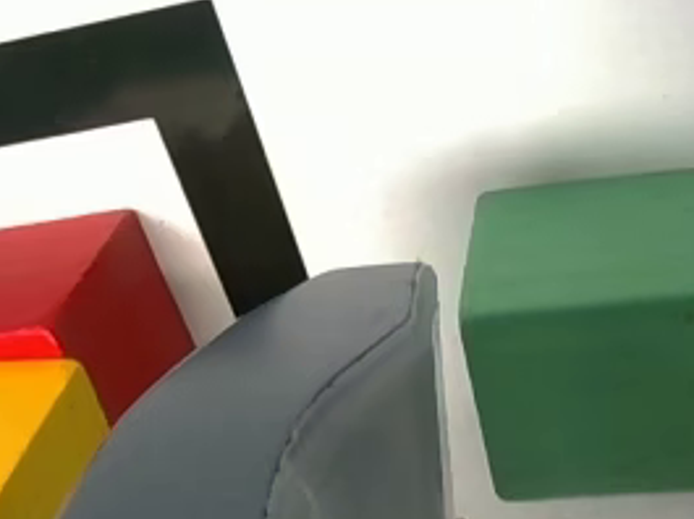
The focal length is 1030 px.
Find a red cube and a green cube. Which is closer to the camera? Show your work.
Red cube: at (74, 287), depth ≈ 17.3 cm
Green cube: at (598, 281), depth ≈ 15.3 cm
Compare the depths: 15.3 < 17.3
Answer: green cube
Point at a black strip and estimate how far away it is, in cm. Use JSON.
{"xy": [161, 66], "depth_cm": 17.6}
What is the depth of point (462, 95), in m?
0.173
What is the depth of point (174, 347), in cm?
20.2
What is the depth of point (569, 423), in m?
0.162
